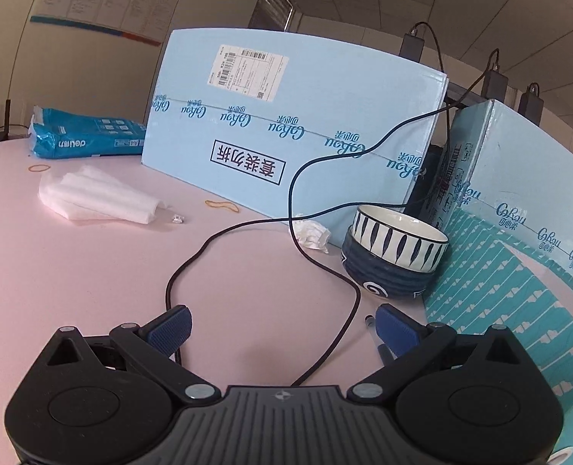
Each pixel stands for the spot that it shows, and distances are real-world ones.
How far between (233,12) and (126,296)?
3028mm

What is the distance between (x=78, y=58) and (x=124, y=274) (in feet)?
5.900

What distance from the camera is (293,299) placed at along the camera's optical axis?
0.789 feet

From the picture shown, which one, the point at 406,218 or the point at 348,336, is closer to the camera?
the point at 348,336

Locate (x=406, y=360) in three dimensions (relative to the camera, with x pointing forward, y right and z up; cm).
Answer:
(7.1, 3.5, -3.6)

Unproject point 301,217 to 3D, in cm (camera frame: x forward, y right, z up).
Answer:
(35.7, 1.9, 1.8)

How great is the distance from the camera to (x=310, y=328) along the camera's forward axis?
210 mm

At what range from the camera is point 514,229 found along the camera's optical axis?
290 millimetres

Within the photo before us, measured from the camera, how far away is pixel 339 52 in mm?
310

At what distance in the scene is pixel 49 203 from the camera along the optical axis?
23.3 cm

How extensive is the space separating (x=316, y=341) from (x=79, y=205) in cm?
26.9

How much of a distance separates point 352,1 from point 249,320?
146.04 inches

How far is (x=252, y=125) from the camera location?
0.384 meters

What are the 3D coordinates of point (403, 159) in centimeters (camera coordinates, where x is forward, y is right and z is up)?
(31.8, 14.1, 8.9)

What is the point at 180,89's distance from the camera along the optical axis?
41.3 centimetres

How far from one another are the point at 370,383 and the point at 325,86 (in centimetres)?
35.2

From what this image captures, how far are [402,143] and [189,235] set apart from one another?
0.266m

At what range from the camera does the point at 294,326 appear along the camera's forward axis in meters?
0.207

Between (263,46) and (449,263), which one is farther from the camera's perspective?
(263,46)

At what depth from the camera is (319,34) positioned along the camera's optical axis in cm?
339.1

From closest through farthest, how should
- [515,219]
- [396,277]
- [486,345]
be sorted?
[486,345] < [396,277] < [515,219]

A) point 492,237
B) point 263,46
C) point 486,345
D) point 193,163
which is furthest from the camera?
point 193,163

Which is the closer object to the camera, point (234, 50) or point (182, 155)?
point (234, 50)
